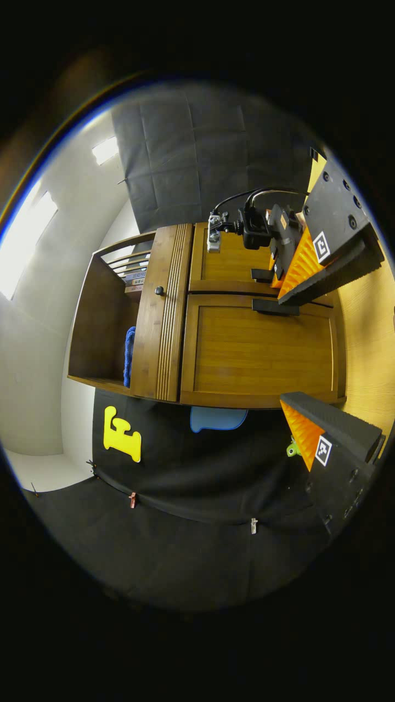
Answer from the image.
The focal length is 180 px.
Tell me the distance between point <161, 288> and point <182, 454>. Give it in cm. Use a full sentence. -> The distance separating point <161, 288> and point <182, 454> is roughly 76.9 centimetres.
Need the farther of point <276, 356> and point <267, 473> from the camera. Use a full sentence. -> Of point <276, 356> and point <267, 473>, the one farther from the camera is point <267, 473>.
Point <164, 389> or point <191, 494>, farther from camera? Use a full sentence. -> Comparing how far point <164, 389> and point <191, 494> are from the camera, the farther is point <191, 494>.
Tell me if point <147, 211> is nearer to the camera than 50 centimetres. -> No
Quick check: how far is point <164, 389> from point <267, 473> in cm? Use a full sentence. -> Between point <164, 389> and point <267, 473>, the distance is 77.0 centimetres.
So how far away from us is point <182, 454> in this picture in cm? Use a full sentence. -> Relative to the camera, point <182, 454> sits at a depth of 77.9 centimetres.
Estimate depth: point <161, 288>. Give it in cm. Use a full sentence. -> The distance between the lens and point <161, 288> is 45.7 centimetres.
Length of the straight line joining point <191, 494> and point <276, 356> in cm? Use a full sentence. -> The distance of point <191, 494> from point <276, 356> is about 82.2 centimetres.
